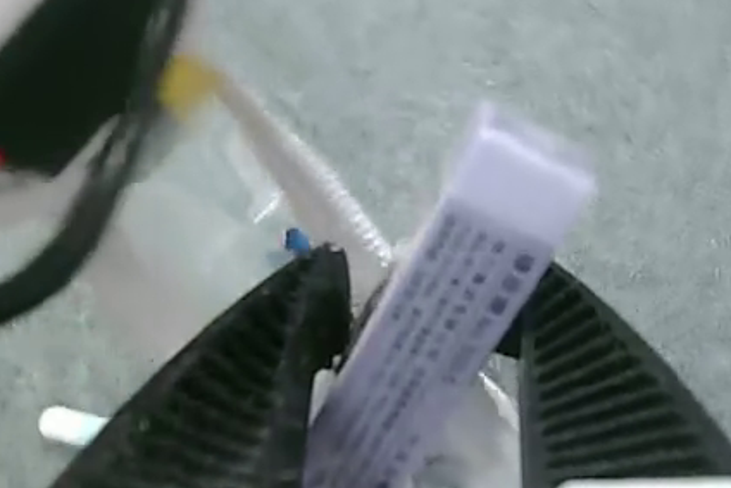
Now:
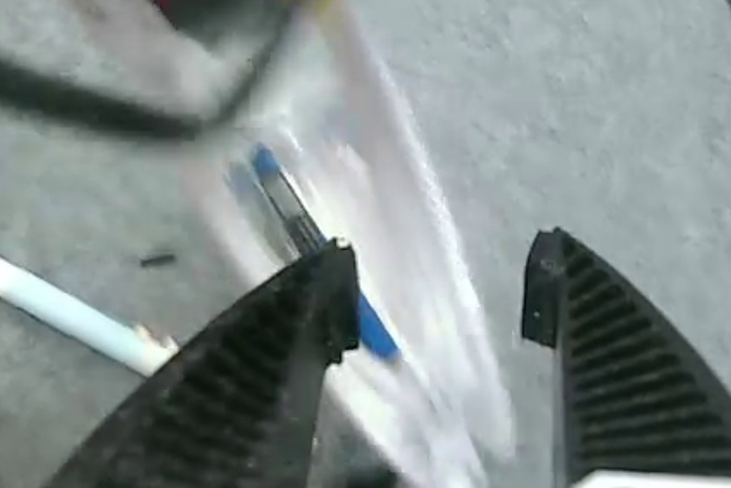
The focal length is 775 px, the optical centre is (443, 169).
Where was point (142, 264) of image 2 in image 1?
hidden
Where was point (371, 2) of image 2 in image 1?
[368, 53]
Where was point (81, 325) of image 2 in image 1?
hidden
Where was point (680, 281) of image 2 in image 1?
out of view
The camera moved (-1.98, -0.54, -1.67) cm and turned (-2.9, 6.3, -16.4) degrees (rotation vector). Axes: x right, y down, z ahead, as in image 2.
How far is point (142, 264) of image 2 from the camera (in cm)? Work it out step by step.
Same point in image 1: hidden, so can't triangulate
Estimated depth ≈ 29.9 cm
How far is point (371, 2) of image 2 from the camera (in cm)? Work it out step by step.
Same point in image 1: (368, 53)
Lens distortion: small
With the camera's turn undone = (368, 53) rotated by (2.9, -6.3, 16.4) degrees = (323, -18)
Shift in x = 323 - 371 = -48 px
Pixels from centre = 323 - 443 = -120 px
Depth = (focal length * move right - pixels from centre * move ahead) / shift = (775 * (-1.98) - (-120) * (-1.67)) / (-48) = (-1534.5 - 200.4) / (-48) = -1734.9 / (-48) = 36.1 cm
